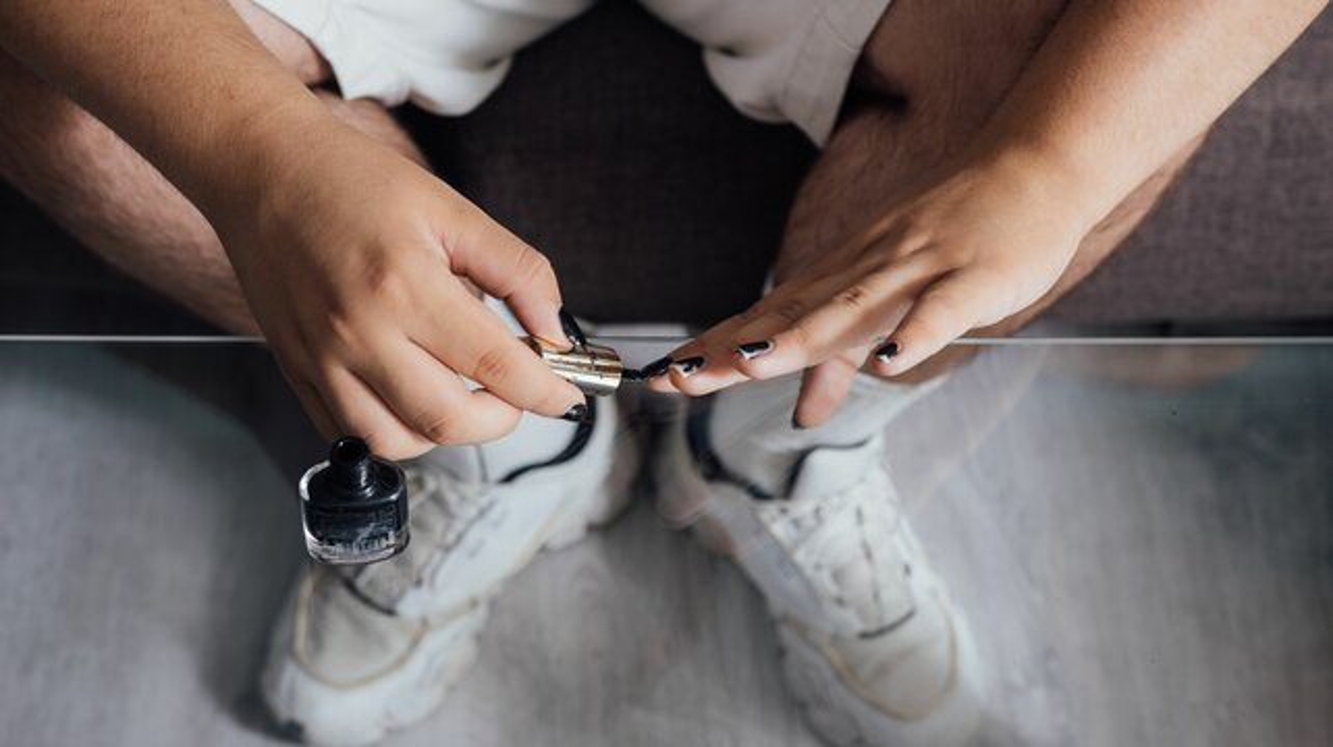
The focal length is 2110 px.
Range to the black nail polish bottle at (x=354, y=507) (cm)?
77.2 centimetres

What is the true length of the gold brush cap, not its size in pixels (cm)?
3.8 centimetres

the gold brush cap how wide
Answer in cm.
1.6 centimetres

